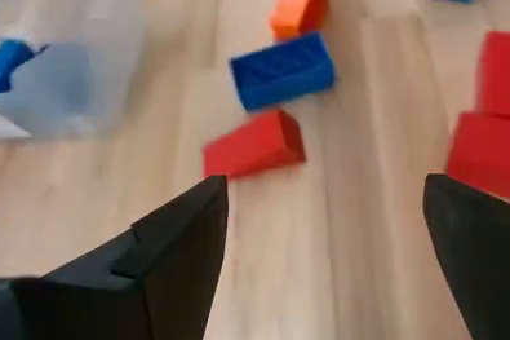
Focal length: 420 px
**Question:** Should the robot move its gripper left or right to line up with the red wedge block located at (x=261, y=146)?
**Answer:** left

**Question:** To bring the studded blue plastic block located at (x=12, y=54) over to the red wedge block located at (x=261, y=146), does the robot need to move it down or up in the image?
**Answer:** down

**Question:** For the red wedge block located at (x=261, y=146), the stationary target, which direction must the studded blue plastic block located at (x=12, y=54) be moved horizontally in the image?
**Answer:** right

